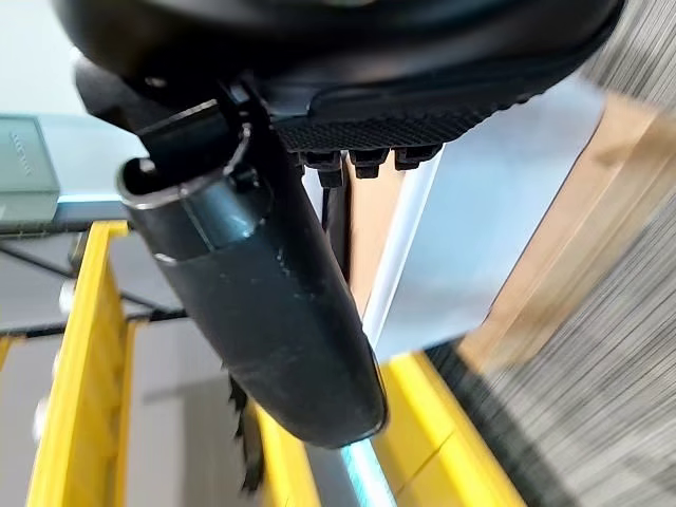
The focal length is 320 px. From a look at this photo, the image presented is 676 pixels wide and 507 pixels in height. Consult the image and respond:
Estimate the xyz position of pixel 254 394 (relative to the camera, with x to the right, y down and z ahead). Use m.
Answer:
(-0.021, 0.033, 0.079)

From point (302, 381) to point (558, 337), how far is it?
0.79 metres

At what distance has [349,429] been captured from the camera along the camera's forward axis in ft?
0.29

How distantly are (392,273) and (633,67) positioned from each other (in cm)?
56.6

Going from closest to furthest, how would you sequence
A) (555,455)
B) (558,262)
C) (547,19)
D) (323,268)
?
(547,19), (323,268), (558,262), (555,455)

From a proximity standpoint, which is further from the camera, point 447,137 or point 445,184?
point 445,184

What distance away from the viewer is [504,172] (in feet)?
1.32

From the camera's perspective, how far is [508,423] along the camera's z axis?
2.648ft

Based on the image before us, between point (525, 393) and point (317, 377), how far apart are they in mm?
873

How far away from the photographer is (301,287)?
0.217 ft

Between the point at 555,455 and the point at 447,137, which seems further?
the point at 555,455

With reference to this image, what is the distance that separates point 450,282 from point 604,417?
0.47 metres

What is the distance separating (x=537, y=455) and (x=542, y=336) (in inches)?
13.54

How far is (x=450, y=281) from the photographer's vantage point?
468 mm

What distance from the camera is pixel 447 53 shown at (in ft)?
0.16

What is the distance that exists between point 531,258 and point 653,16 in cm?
43.4

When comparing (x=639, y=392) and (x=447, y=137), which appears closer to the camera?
(x=447, y=137)

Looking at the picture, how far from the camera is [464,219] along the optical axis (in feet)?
1.34

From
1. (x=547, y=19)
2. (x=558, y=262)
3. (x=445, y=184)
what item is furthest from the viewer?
(x=558, y=262)

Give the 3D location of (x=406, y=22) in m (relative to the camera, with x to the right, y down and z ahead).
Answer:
(0.010, -0.033, 0.044)

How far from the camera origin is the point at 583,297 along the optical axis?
1.960 ft

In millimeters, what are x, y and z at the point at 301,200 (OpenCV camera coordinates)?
(-7, -13, 65)

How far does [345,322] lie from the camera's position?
3.03 inches
